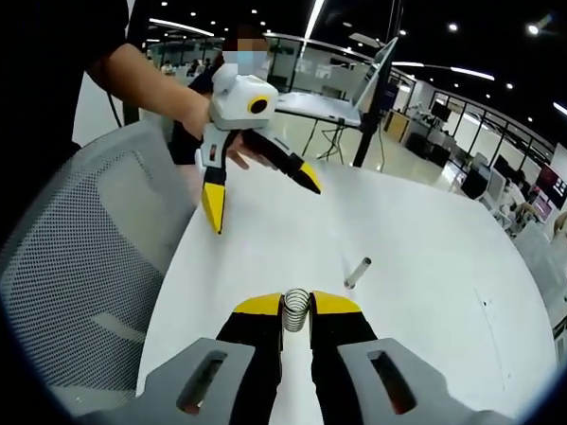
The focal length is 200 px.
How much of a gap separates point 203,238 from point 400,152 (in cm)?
461.6

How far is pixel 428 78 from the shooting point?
152.88 inches

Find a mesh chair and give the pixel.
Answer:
(83, 257)

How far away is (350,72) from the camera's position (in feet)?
14.103

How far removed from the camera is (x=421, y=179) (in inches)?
113.39

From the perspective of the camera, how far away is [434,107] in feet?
10.656

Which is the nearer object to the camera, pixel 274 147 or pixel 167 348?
pixel 167 348

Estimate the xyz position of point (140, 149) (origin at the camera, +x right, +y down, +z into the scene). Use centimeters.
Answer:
(-20.0, -8.6, 21.8)

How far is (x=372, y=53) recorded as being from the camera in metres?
3.849

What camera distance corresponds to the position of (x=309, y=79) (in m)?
4.629

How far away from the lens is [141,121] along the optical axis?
21.2cm

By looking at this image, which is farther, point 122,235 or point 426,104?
point 426,104

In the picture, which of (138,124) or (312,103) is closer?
(138,124)

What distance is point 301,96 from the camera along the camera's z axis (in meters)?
0.642

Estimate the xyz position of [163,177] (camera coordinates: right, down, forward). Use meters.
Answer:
(-0.185, -0.052, 0.266)

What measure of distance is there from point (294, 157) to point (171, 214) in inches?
8.08

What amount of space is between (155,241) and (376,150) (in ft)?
12.700

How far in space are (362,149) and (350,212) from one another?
1.195 ft
